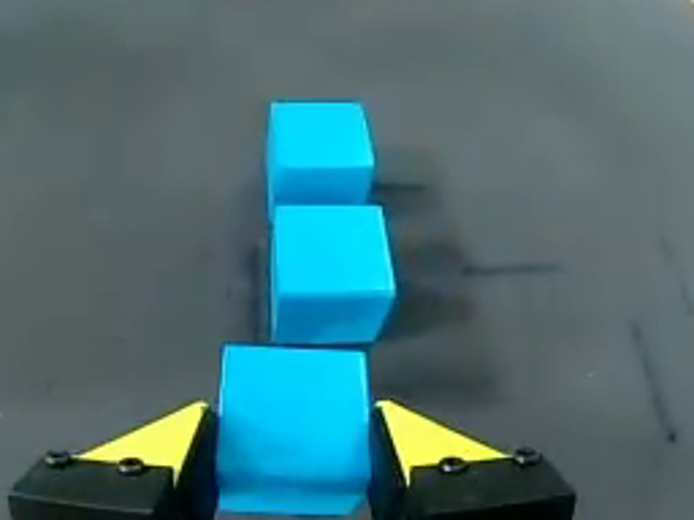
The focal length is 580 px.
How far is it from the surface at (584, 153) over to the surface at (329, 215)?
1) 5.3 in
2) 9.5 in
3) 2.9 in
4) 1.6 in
1
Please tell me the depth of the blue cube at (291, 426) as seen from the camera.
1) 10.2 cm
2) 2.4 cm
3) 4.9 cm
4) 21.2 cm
1
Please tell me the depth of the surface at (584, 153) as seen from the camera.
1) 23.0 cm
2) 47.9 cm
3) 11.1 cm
1
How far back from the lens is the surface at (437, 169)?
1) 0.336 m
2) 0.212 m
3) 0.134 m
2
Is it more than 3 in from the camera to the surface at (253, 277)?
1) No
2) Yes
2
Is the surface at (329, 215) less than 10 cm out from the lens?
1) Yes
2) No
2
